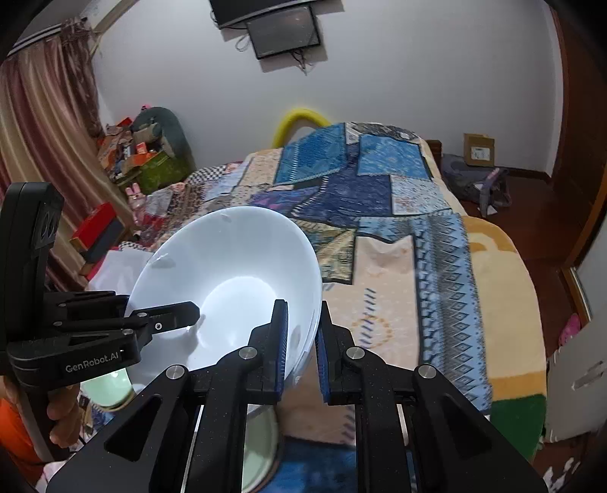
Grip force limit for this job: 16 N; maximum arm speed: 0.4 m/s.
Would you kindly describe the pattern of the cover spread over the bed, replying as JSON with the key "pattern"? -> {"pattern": "patchwork"}
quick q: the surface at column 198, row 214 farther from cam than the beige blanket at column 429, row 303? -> Yes.
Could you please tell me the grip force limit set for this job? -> The grip force limit is 16 N.
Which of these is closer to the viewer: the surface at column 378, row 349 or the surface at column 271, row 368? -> The nearer to the camera, of the surface at column 378, row 349 and the surface at column 271, row 368, is the surface at column 271, row 368.
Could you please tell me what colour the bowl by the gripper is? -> The bowl is white.
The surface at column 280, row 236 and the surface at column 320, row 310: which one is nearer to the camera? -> In the depth comparison of the surface at column 280, row 236 and the surface at column 320, row 310, the closer one is the surface at column 320, row 310.
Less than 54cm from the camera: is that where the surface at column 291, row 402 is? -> Yes.
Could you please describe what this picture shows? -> A handheld gripper with black jaws is near a white bowl in a bedroom, with a covered bed, a striped curtain and a pile of colourful items in the background.
